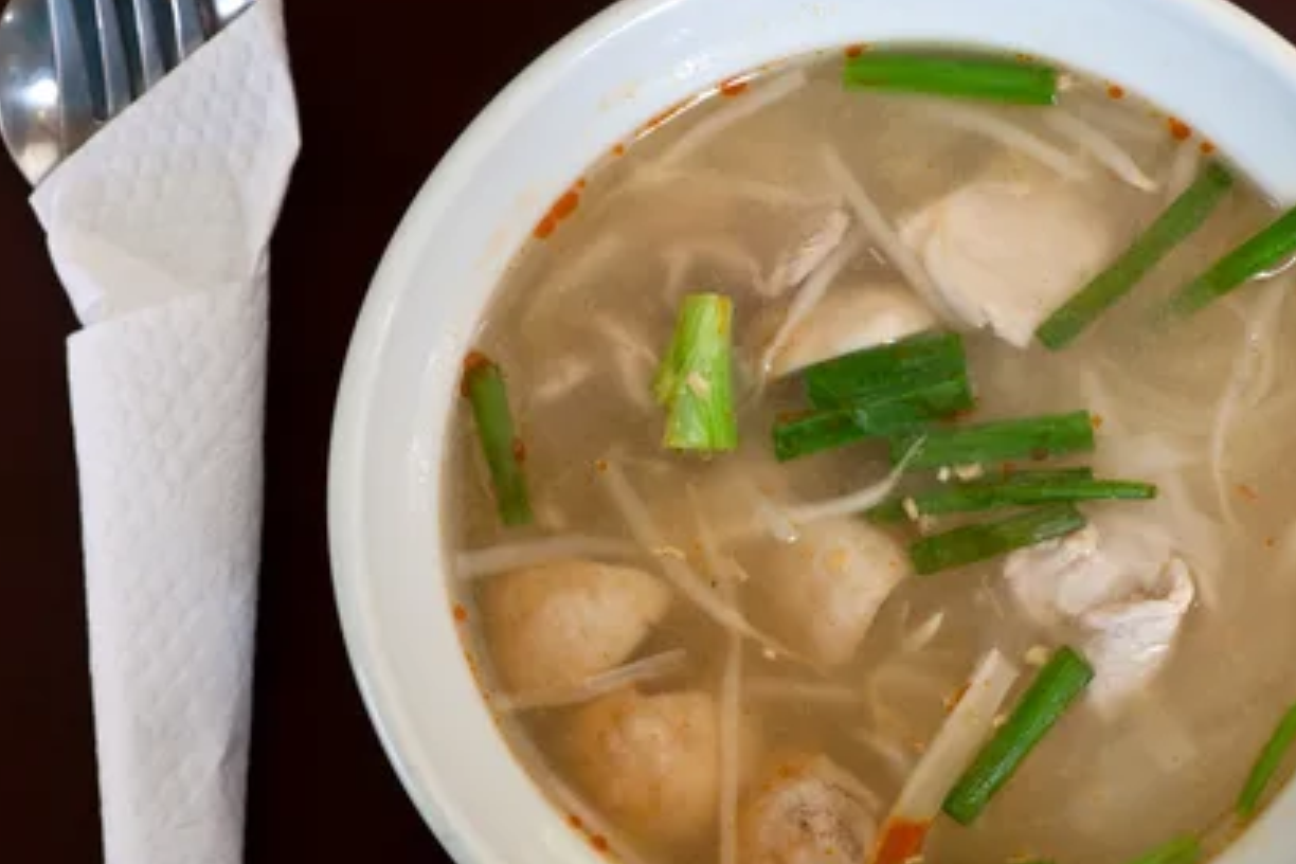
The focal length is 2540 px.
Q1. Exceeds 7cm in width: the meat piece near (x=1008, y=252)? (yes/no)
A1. No.

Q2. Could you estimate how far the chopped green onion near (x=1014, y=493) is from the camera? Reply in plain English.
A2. The depth is 39.5cm.

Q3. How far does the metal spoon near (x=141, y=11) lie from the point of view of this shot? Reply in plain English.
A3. The depth is 39.9cm.

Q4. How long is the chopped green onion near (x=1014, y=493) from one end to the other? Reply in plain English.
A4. around 4.5cm

